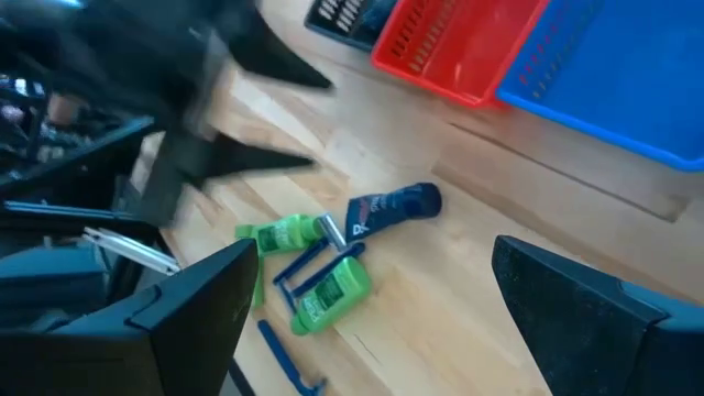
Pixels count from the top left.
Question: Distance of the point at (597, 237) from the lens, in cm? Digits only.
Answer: 22.9

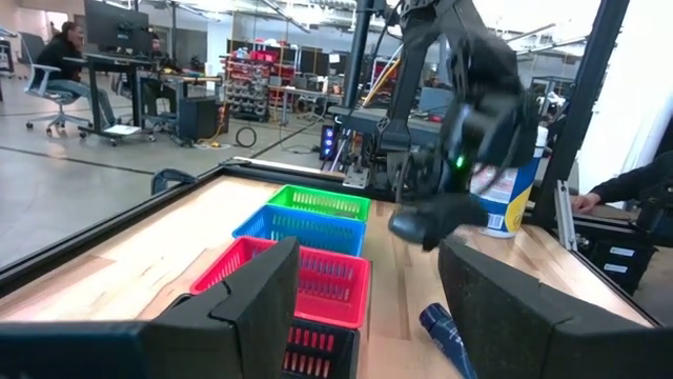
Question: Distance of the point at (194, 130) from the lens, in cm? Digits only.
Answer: 308.9

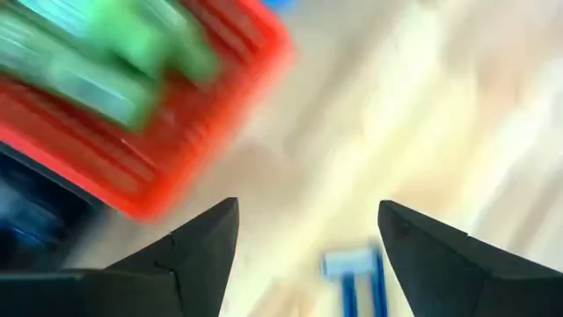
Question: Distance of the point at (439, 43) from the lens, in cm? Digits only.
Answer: 27.8

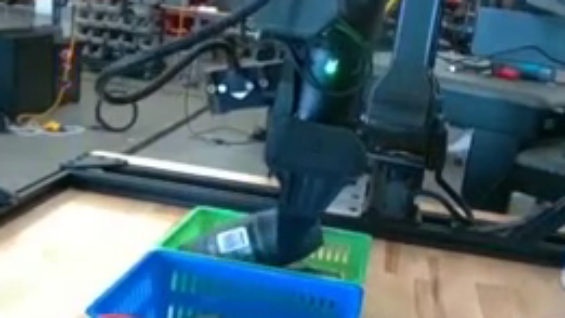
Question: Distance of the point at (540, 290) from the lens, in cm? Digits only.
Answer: 58.5

